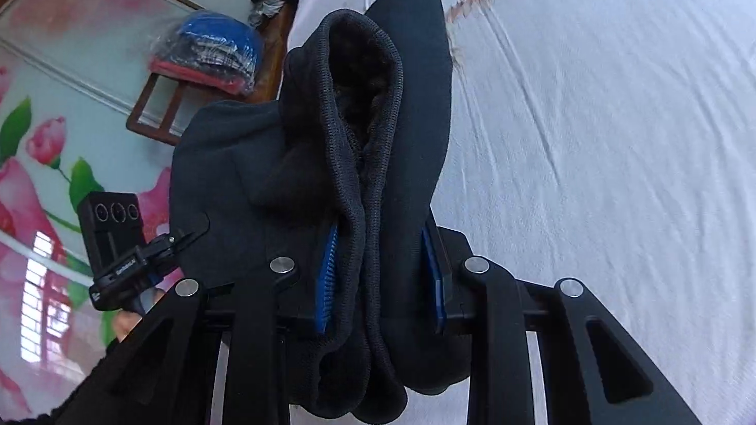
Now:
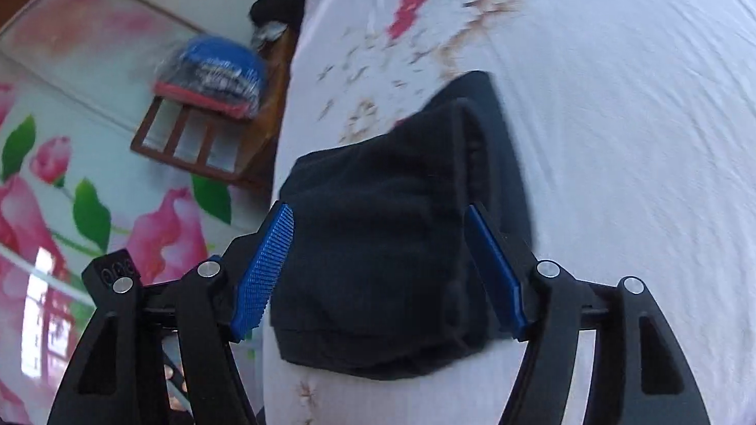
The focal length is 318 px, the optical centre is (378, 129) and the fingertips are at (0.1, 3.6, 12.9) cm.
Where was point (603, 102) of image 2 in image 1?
[605, 76]
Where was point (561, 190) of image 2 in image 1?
[561, 166]
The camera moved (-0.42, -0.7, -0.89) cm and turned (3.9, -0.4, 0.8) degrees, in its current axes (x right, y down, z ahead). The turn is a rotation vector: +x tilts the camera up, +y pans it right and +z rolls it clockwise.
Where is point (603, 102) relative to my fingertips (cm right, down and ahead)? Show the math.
Same point in image 1: (605, 76)
Lens distortion: too large to triangulate
Depth by eye ≈ 18.0 cm
Right of the camera ≈ 15.8 cm
Down from the camera ≈ -1.8 cm
Offset = (right, down, depth) − fingertips = (15.8, -1.8, 18.0) − (0.1, 3.6, 12.9) = (15.7, -5.4, 5.1) cm
Between the fingers? no
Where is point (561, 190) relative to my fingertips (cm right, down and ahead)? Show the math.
Same point in image 1: (561, 166)
Lens distortion: too large to triangulate
Depth by eye ≈ 18.4 cm
Right of the camera ≈ 12.3 cm
Down from the camera ≈ 4.1 cm
Offset = (right, down, depth) − fingertips = (12.3, 4.1, 18.4) − (0.1, 3.6, 12.9) = (12.2, 0.5, 5.5) cm
Between the fingers? no
